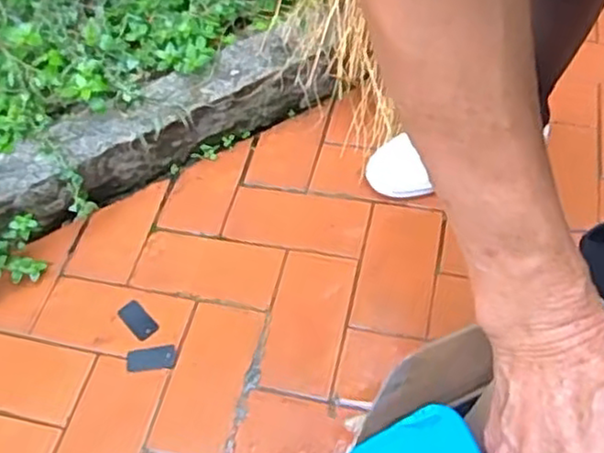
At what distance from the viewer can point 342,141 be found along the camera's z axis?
1.013 m

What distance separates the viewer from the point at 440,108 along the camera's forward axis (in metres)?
0.287

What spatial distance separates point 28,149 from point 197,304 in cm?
31.8

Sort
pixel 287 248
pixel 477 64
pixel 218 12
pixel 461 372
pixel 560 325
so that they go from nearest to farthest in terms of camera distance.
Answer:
1. pixel 477 64
2. pixel 560 325
3. pixel 461 372
4. pixel 287 248
5. pixel 218 12

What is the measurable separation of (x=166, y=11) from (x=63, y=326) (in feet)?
1.611

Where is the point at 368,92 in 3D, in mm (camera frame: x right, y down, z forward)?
(100, -201, 1027)

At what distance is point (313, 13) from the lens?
39.58 inches

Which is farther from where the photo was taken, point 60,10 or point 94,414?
point 60,10

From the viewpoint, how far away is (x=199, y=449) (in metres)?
0.767

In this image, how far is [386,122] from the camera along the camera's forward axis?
1.001 m

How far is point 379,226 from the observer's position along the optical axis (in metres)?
0.927

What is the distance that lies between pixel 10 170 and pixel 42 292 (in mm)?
168

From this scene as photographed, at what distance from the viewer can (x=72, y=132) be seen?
948mm

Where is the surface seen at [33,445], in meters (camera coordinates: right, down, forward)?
(-0.309, 0.252, 0.792)

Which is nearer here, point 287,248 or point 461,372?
point 461,372

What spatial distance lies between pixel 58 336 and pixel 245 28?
54.4cm

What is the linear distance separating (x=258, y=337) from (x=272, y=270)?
3.94 inches

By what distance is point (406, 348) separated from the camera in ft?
2.670

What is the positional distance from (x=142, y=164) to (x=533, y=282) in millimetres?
757

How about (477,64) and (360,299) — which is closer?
(477,64)

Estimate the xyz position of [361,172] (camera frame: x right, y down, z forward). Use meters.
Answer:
(0.084, -0.076, 0.973)

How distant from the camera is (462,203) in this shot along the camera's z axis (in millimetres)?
308

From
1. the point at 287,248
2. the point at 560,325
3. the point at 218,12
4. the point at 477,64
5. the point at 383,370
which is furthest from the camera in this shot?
the point at 218,12
